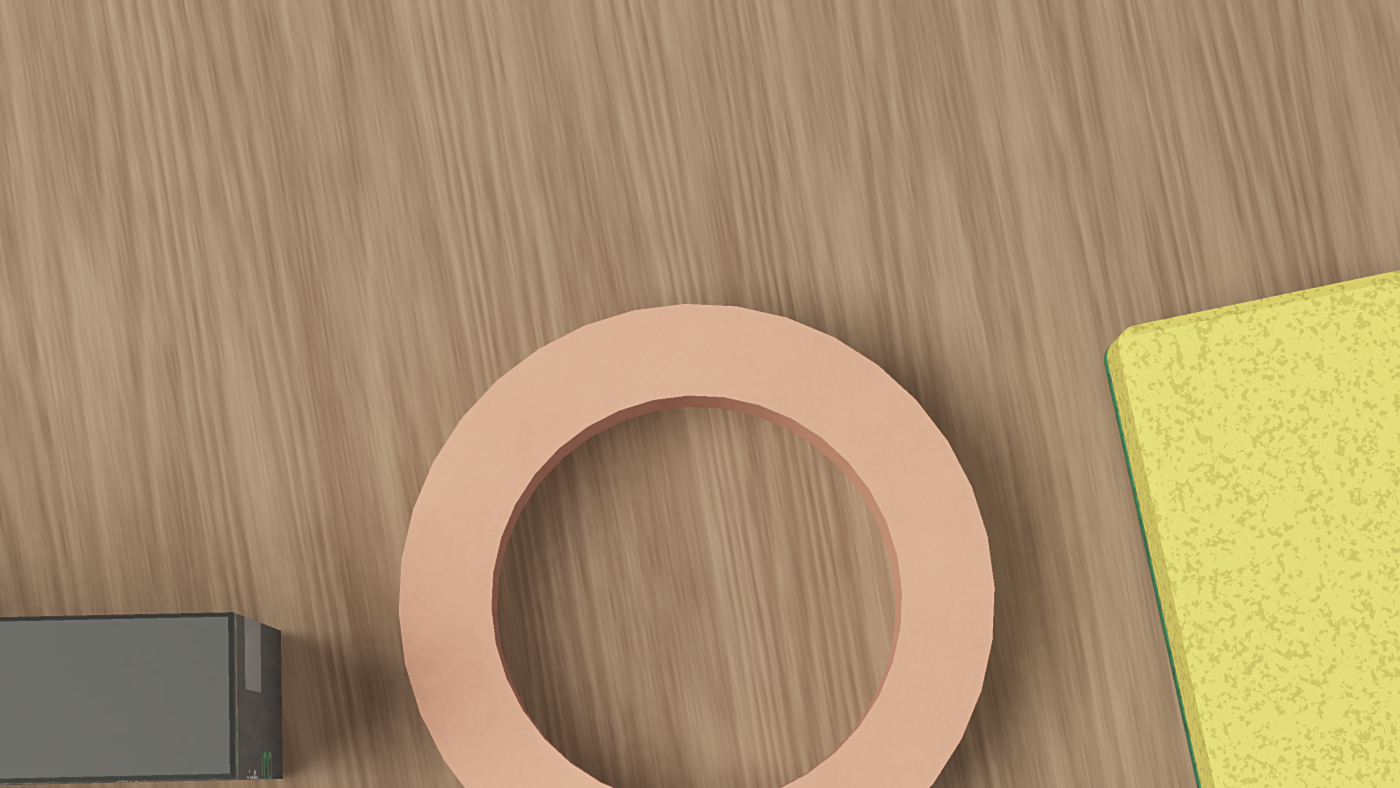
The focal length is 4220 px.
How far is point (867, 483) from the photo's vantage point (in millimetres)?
782

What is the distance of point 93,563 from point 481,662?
8.1 centimetres

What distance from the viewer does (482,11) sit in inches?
32.05

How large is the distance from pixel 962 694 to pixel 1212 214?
10.8cm

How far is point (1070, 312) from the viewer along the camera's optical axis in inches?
31.85

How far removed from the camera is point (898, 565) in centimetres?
78.1

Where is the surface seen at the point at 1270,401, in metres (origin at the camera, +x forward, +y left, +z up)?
(0.777, -0.105, -0.001)

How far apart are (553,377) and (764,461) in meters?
0.048

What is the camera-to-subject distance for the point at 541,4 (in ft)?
2.671

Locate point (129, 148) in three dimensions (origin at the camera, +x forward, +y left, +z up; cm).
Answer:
(81.1, 11.0, 4.7)

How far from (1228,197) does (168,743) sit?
235 mm

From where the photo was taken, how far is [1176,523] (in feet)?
2.541

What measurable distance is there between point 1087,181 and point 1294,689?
0.356 ft

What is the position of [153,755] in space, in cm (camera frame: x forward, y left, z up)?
(71.5, 9.3, -6.1)

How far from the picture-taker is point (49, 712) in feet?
2.346

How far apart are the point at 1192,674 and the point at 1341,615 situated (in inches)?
1.15

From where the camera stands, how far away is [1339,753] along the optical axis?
2.528 feet

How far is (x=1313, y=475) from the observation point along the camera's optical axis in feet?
2.544
